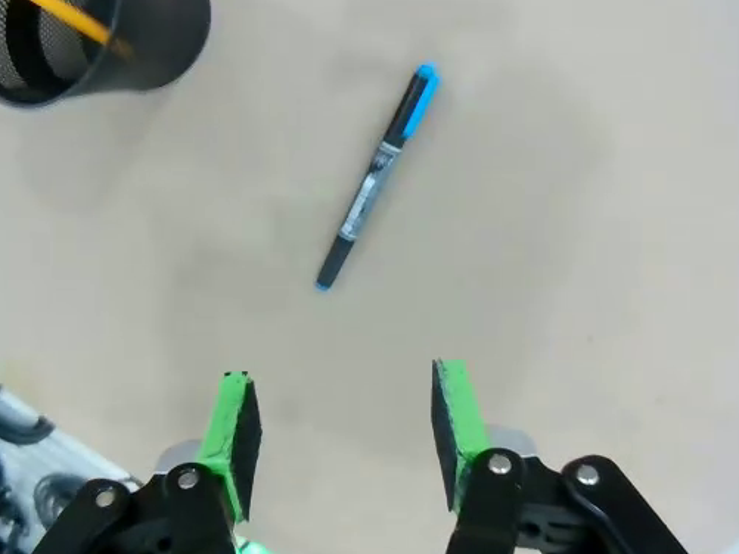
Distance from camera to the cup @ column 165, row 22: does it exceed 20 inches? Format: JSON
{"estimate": false}

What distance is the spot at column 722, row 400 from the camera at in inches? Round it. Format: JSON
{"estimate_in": 12}

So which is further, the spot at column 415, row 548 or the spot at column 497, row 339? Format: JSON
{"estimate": "spot at column 415, row 548"}

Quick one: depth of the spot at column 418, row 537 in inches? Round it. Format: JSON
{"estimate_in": 15}

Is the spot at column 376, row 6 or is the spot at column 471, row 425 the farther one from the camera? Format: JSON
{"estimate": "spot at column 376, row 6"}

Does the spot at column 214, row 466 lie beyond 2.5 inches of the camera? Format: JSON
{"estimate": true}

